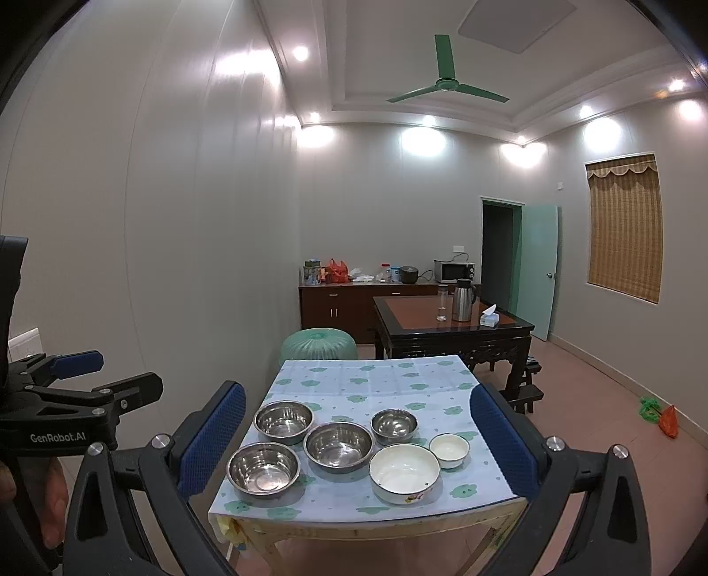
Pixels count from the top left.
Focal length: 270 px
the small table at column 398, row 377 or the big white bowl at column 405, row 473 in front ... The big white bowl.
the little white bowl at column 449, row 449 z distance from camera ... 62.2 centimeters.
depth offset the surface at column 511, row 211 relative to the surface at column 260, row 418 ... 317.8 centimeters.
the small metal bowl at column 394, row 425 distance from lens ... 71.1 centimeters.
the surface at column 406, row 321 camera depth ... 167.2 centimeters.
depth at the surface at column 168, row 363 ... 69.3 centimeters.
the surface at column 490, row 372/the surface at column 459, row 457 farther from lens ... The surface at column 490, row 372.
